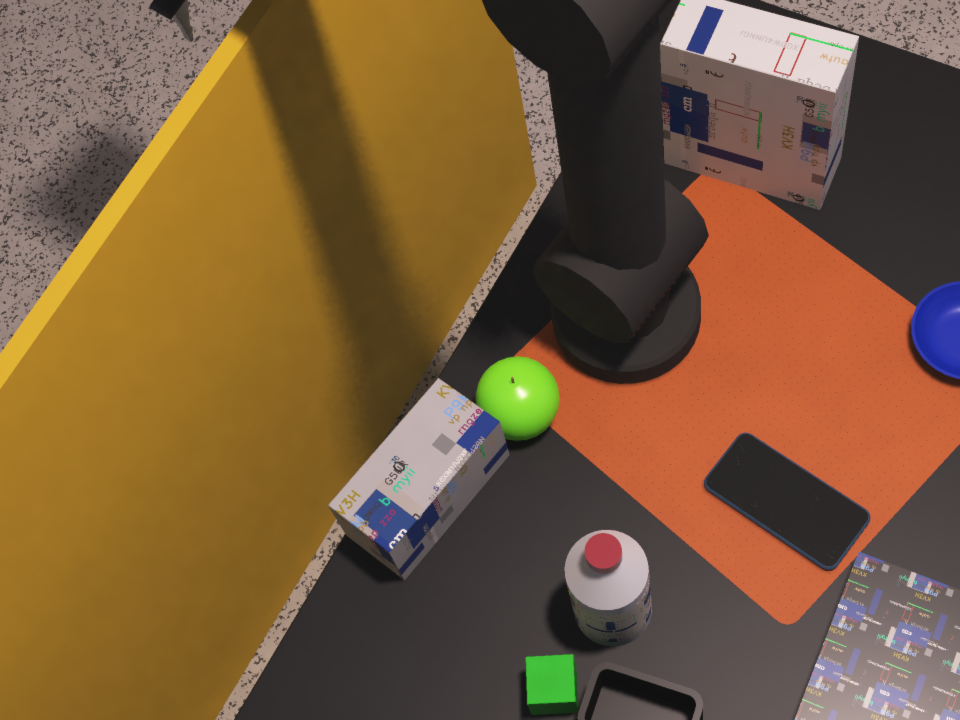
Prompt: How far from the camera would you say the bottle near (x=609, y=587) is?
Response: 127 cm

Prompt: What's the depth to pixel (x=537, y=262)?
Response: 138 cm

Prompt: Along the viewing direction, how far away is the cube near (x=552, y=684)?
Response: 133 cm

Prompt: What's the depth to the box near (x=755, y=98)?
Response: 143 cm

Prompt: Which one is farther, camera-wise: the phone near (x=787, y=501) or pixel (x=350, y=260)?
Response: pixel (x=350, y=260)

